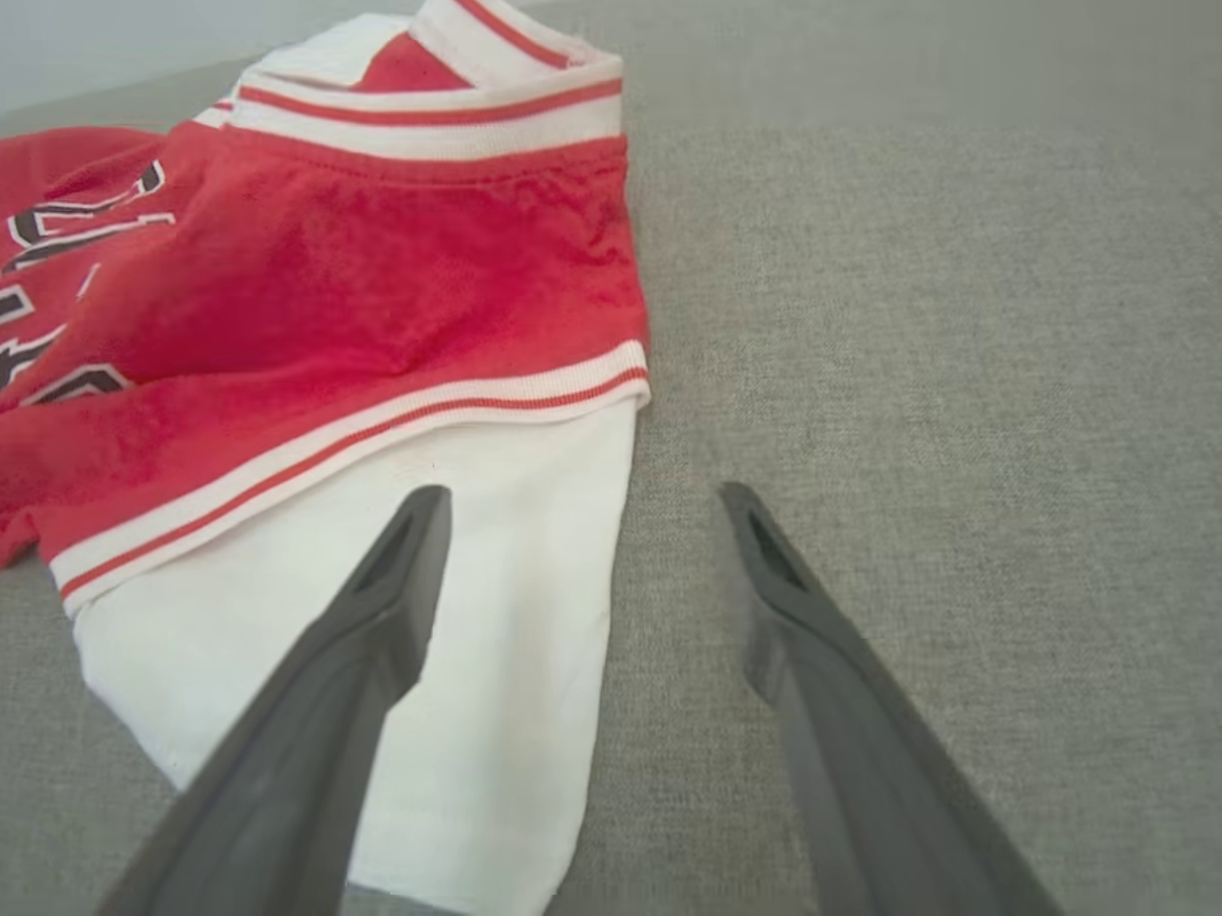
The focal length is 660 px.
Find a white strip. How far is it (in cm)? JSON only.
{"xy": [577, 123], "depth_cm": 16.2}
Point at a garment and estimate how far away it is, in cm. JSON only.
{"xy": [131, 359], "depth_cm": 16.9}
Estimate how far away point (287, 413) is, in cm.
17.2
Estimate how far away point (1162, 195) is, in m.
0.185
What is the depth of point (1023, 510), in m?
0.139
